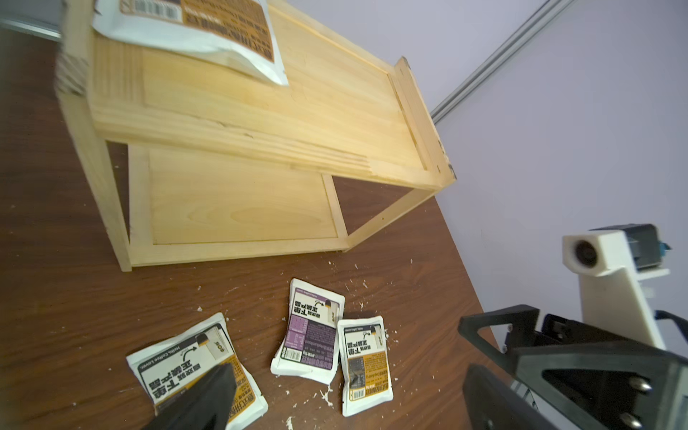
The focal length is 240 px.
How far are the gripper fingertips from the top tier @ (347, 123)? Tell me briefly.
Something like 19.1 centimetres.
